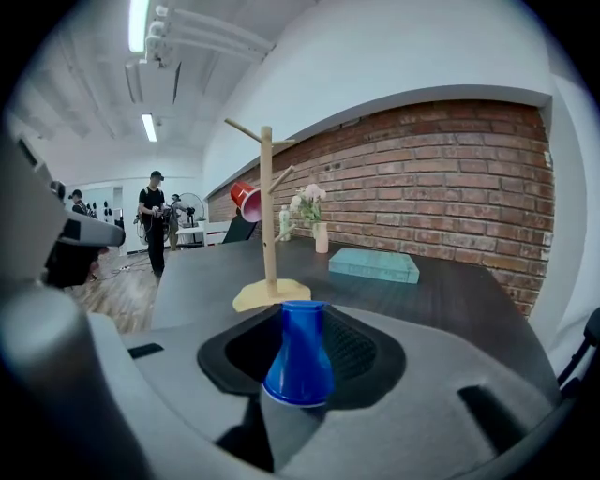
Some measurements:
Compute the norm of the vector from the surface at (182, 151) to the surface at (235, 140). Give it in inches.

143.6

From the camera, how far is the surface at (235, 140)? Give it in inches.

59.7

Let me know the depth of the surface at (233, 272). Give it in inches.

16.2

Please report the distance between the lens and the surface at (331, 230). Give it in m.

0.836

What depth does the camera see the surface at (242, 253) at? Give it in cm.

61.8

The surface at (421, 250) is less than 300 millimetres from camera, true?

no

